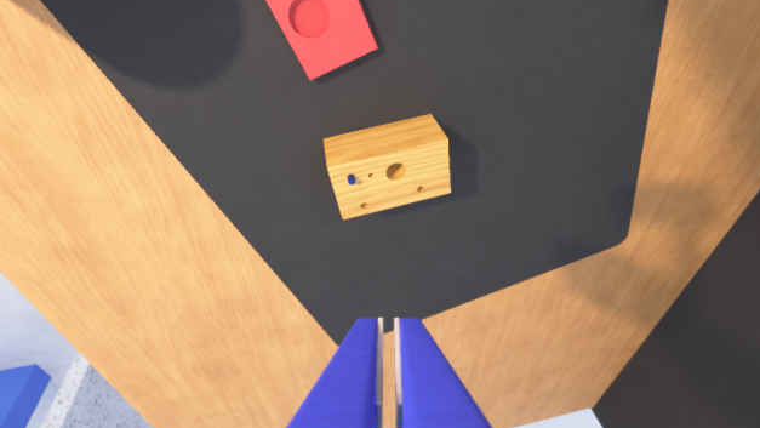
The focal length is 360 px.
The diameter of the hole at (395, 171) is 0.6 in.
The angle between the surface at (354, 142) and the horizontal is 90 degrees.
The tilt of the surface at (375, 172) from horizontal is 4 degrees.
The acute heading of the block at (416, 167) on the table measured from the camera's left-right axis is 9 degrees.
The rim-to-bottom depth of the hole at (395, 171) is 0.6 in.
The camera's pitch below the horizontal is 47 degrees.
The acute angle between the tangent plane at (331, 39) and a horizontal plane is 0 degrees.
